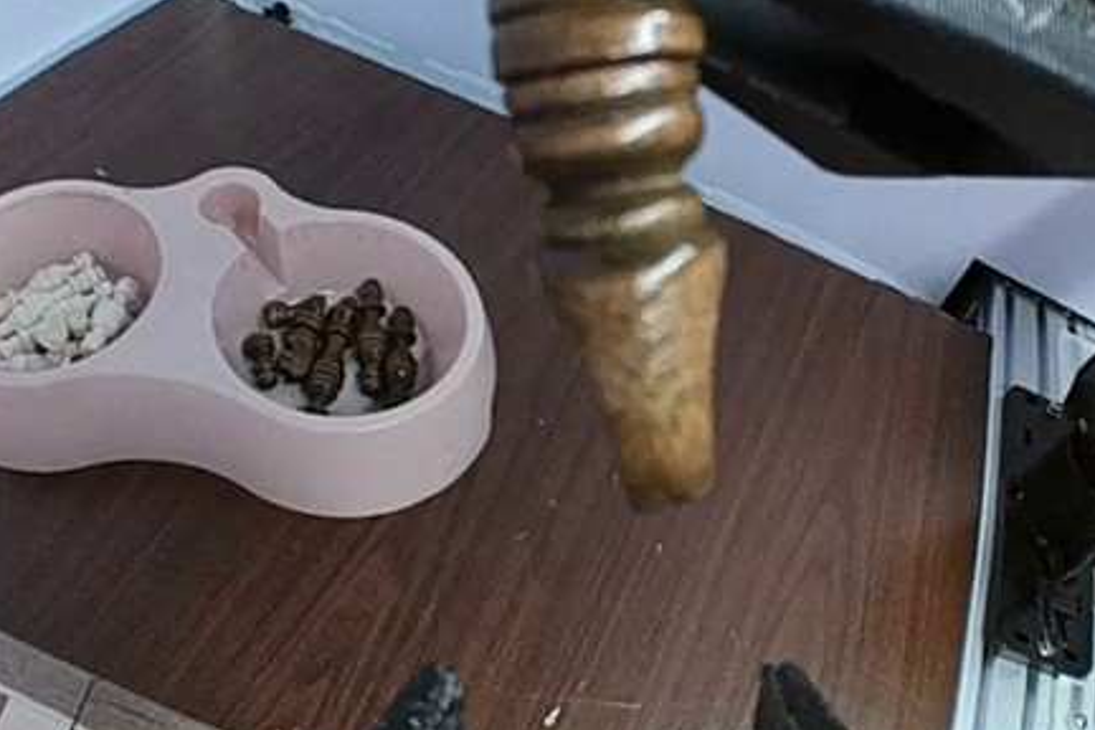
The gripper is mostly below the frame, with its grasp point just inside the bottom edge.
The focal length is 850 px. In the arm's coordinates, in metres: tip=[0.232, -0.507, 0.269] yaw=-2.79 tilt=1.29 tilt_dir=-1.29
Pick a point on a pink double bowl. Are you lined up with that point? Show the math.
Pink double bowl: pixel (216, 242)
Where the gripper would land if lowered vertically: below the picture
Error right in the picture ≈ -0.157 m
Error up in the picture ≈ 0.268 m
Picture right, in the arm's axes = (cos(yaw), sin(yaw)) = (cos(-2.79), sin(-2.79)) = (-0.939, -0.344)
Picture up, in the arm's axes = (-sin(yaw), cos(yaw)) = (0.344, -0.939)
Move = error right · picture right + error up · picture up = -0.157 · (-0.939, -0.344) + 0.268 · (0.344, -0.939) = (0.240, -0.198) m
New position = tip + move = (0.232, -0.507) + (0.240, -0.198) = (0.472, -0.705) m
Length of the move = √(0.240² + (-0.198)²) = 0.311 m
Lined up (within 0.02 m)? 0.311 ≥ 0.02, so no
